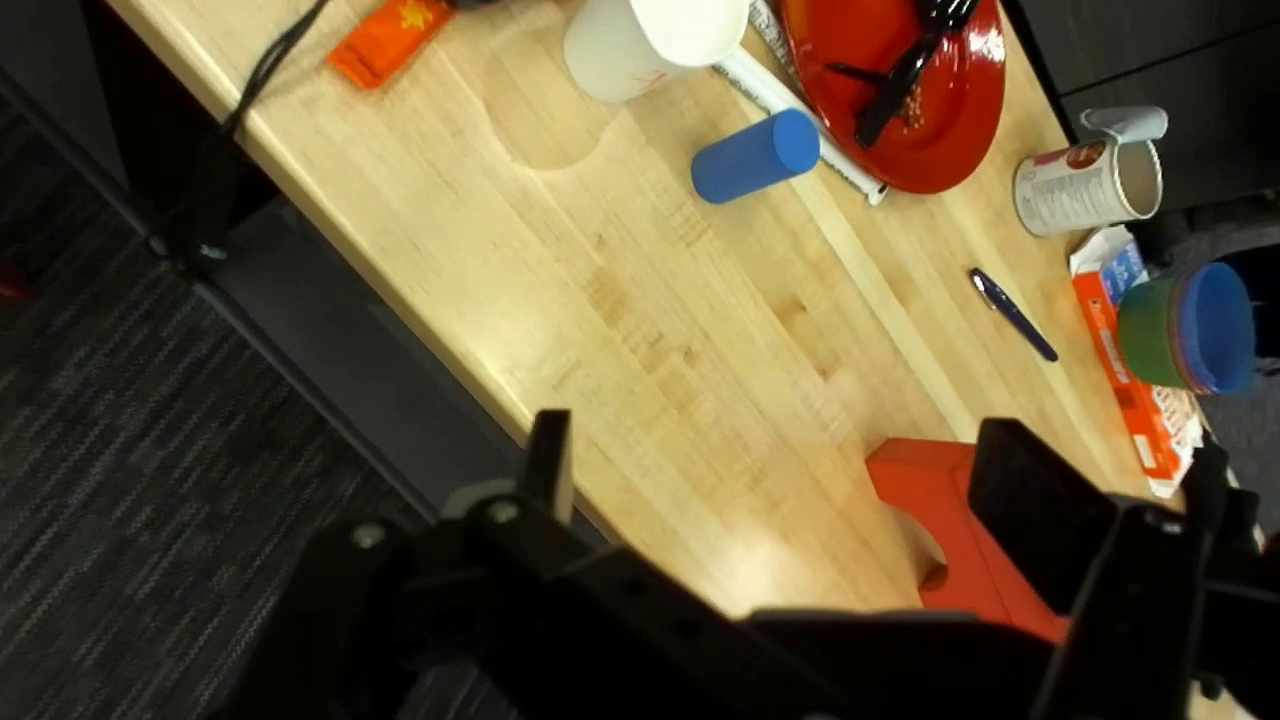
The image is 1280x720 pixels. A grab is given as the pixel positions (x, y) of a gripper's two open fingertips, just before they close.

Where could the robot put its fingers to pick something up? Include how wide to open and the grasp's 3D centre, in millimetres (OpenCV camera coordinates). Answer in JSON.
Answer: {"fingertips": [[743, 111], [779, 200]], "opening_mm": 59, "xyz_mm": [76, -128, 458]}

